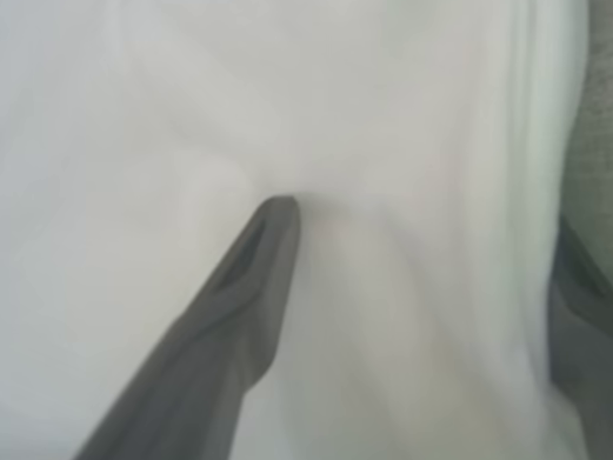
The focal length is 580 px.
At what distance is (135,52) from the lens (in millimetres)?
137

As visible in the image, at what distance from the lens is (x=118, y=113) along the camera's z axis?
0.480ft

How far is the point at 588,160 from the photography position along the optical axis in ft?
0.265

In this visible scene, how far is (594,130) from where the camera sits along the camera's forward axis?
0.258ft

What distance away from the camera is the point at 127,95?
5.62 inches

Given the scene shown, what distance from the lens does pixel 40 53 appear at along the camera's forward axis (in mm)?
165
